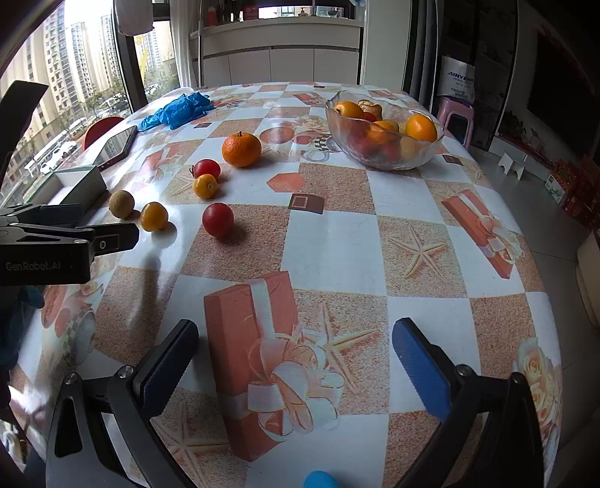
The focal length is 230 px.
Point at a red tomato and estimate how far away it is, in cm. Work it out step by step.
Location: (217, 217)
Edge pixels: (218, 202), (218, 237)
Span in pixels = 237 - 202 = 35 px
Real span ≈ 2.3 cm
Depth = focal length · real span / span in pixels = 230 · 2.3 / 35 = 15.1 cm
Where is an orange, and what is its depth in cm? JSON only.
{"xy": [240, 149], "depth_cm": 18.7}
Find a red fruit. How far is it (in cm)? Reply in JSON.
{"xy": [205, 166], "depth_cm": 17.9}
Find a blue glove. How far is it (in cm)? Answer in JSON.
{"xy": [178, 112], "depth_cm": 29.5}
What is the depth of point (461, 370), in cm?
6.1
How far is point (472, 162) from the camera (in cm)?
22.0
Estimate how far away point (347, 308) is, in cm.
12.1
